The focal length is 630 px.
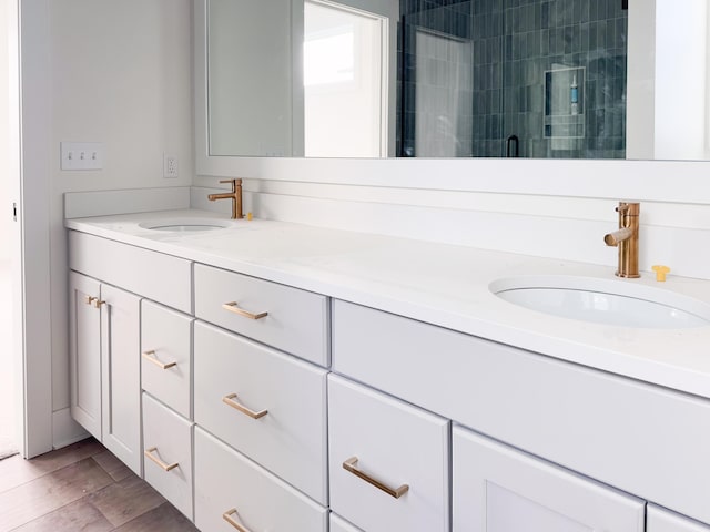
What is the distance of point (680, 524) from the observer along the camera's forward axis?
0.73m

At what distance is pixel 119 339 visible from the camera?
1.92m

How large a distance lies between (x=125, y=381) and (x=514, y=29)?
1471mm

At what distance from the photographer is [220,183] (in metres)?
2.29

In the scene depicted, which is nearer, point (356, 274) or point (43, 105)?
point (356, 274)

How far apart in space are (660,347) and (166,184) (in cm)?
205

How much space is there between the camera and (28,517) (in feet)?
6.04

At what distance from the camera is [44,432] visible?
2207 mm

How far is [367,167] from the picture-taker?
1.83m

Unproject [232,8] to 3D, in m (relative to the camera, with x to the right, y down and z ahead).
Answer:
(-0.45, -0.96, 2.33)

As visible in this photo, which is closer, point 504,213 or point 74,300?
point 504,213

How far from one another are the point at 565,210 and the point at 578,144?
0.14 m

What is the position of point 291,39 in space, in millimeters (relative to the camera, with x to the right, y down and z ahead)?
(-214, -761, 2109)

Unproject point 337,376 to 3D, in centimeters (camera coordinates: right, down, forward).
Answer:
(-3, 21, 118)

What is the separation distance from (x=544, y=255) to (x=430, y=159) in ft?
1.35

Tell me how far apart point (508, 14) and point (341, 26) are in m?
0.60

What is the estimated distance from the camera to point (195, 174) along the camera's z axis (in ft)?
8.22

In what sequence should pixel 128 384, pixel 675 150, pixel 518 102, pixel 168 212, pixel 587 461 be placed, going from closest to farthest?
pixel 587 461 → pixel 675 150 → pixel 518 102 → pixel 128 384 → pixel 168 212

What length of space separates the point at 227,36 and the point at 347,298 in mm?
1595

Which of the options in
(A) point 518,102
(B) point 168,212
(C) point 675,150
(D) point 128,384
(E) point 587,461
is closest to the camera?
(E) point 587,461

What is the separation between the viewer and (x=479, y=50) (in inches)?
59.3

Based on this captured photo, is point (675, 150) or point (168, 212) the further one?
point (168, 212)

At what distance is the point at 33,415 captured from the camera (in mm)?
2170
